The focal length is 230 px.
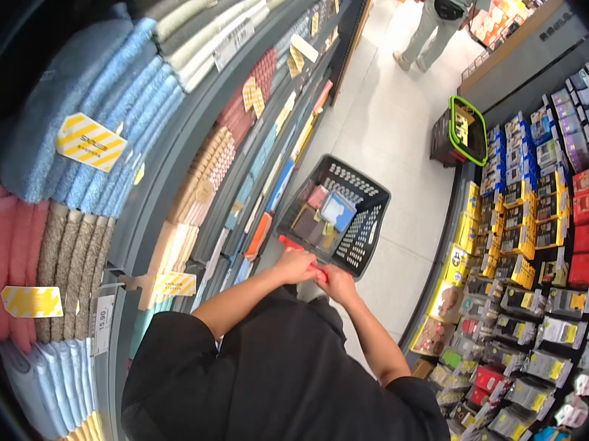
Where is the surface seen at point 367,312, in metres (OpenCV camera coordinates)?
(0.175, 0.223, 0.493)

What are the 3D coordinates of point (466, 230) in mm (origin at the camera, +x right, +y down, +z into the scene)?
(1428, 70, 1488)

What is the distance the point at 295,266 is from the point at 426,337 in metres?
1.573

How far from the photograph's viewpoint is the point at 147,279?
1.108 feet

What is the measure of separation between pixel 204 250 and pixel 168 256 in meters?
0.109

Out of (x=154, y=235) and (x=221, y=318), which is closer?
(x=154, y=235)

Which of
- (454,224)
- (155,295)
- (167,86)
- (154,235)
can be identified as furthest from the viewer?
(454,224)

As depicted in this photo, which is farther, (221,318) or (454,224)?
(454,224)

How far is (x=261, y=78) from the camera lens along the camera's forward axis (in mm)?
382

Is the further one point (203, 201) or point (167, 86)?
point (203, 201)

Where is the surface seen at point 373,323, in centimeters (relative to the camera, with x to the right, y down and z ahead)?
(18.5, 24.0, 46.7)

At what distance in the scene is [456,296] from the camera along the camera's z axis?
1.446 m

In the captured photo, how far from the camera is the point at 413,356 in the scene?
1403 millimetres

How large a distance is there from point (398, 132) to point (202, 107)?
1.997 metres

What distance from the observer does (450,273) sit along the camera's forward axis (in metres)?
1.419

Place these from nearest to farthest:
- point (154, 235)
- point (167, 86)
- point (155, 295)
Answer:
point (167, 86)
point (154, 235)
point (155, 295)

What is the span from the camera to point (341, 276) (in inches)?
22.57

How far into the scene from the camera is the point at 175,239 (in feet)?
1.301

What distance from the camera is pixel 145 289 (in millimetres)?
339

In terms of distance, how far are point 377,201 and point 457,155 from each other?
1012 millimetres

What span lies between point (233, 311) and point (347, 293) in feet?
0.931

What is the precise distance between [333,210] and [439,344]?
1498 millimetres

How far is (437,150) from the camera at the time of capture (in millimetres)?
1644
